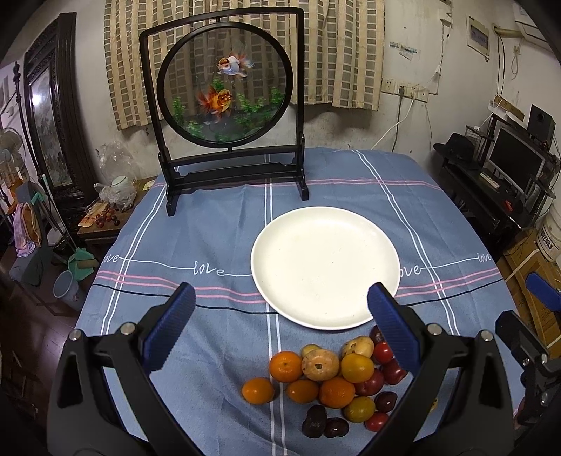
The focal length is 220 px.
[INFO] pixel x=109, y=132 distance from viewpoint: 96.7 centimetres.
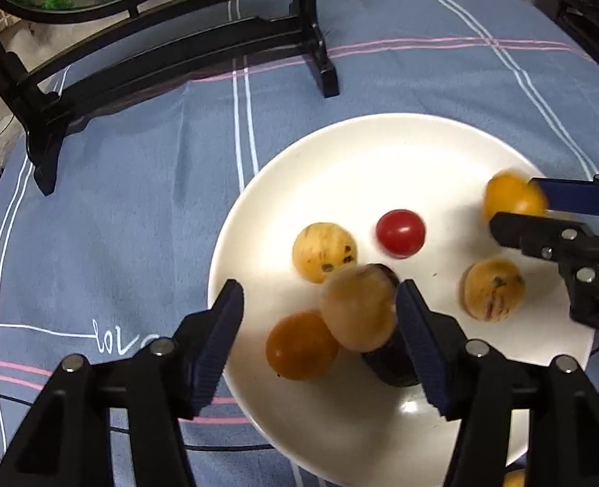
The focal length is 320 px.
[INFO] pixel x=243, y=184 distance from viewpoint: 25.1 centimetres.
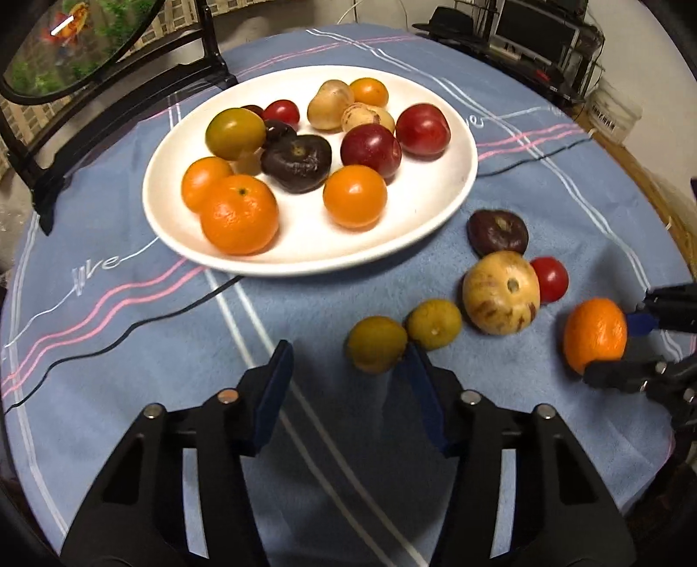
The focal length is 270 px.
[INFO] pixel x=549, y=172 distance from viewpoint: 19.5 centimetres.
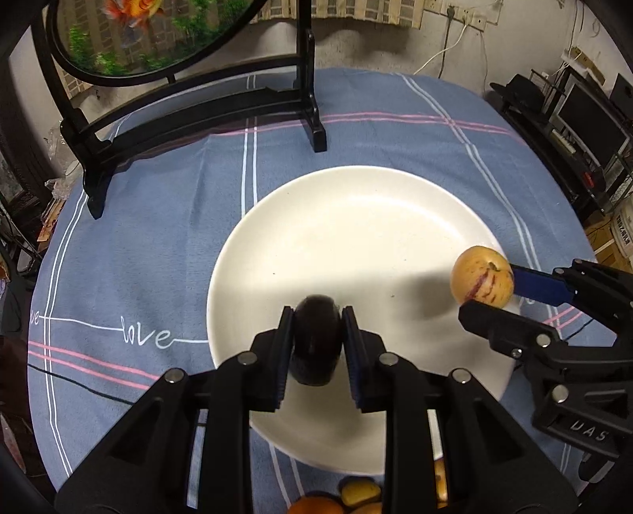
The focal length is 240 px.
[INFO] pixel x=206, y=72 distance from viewpoint: 21.5 centimetres.
